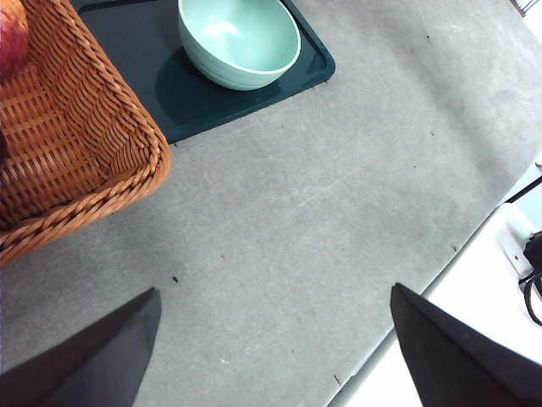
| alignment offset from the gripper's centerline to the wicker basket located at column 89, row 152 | Left: 15 cm, then up: 0 cm |
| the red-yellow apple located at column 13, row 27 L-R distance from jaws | Left: 18 cm |
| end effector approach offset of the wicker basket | 19 cm |
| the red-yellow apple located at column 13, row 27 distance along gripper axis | 17 cm |
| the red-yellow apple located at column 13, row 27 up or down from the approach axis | Up |
